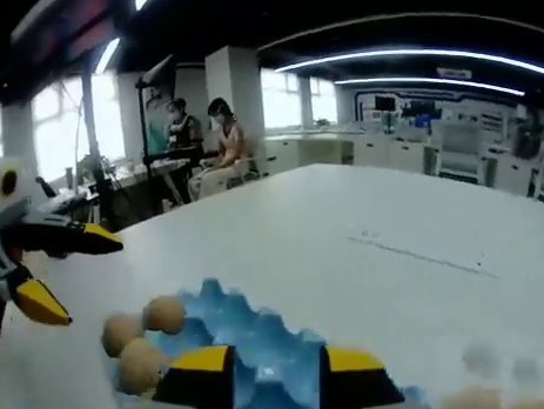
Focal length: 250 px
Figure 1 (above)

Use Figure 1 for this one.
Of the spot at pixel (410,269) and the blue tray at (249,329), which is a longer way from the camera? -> The spot at pixel (410,269).
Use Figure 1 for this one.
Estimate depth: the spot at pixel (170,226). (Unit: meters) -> 0.53 m.
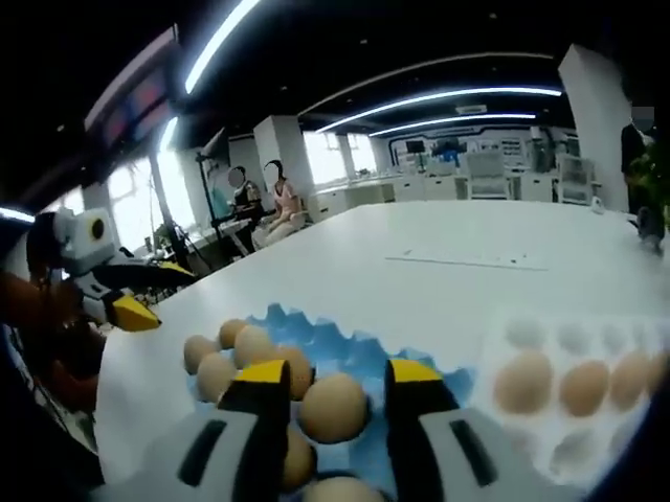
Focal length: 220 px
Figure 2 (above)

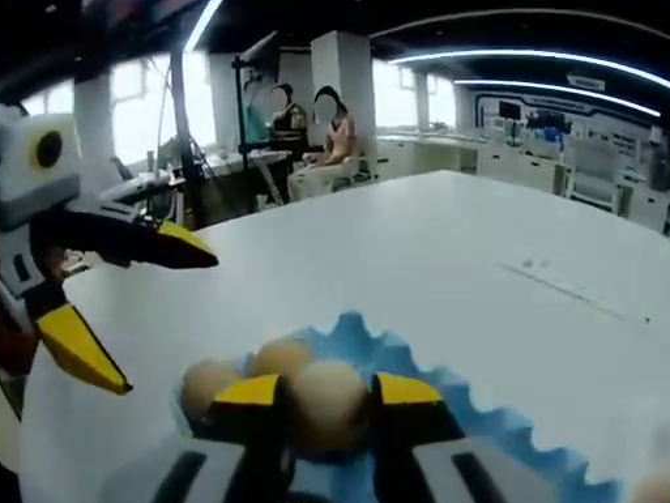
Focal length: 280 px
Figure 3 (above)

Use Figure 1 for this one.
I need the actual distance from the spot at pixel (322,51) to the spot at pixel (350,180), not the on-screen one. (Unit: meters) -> 4.94 m.
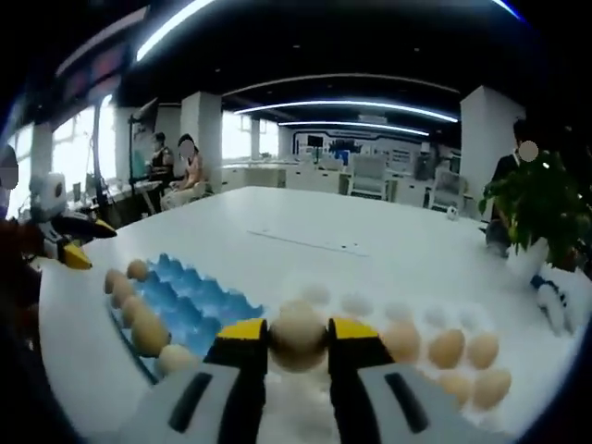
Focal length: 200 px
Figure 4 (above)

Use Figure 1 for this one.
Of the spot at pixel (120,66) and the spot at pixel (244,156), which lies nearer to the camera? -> The spot at pixel (244,156).
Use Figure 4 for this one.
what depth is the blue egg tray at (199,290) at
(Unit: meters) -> 0.23 m.
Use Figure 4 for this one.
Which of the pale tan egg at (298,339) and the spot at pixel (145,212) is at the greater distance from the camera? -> The spot at pixel (145,212).
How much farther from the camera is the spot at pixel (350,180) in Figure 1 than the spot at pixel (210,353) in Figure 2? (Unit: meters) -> 0.61 m.
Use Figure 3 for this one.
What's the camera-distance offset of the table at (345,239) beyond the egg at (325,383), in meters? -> 0.30 m.
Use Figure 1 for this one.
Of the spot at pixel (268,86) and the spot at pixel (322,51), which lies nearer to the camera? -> The spot at pixel (322,51).
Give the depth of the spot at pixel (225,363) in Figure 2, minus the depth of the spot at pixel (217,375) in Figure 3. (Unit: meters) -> 0.02 m.
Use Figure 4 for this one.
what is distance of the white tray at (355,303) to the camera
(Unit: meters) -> 0.21 m.
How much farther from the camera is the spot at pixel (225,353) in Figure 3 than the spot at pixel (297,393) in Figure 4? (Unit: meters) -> 0.10 m.
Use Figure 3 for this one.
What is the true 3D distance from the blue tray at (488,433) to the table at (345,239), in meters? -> 0.33 m.
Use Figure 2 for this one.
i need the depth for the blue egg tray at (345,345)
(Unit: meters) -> 0.18 m.
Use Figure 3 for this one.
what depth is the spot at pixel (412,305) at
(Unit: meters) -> 0.26 m.
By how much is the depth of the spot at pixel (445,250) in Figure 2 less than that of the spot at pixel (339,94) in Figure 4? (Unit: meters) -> 3.50 m.
